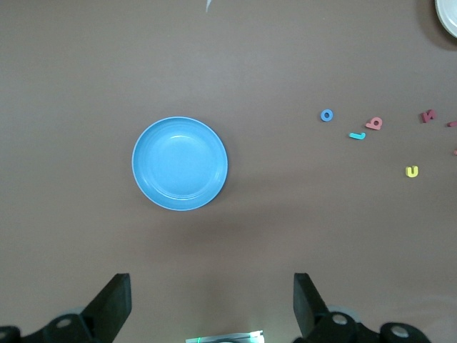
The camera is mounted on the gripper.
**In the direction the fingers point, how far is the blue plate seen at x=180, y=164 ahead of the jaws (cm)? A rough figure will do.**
Approximately 43 centimetres.

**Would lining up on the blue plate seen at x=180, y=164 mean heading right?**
no

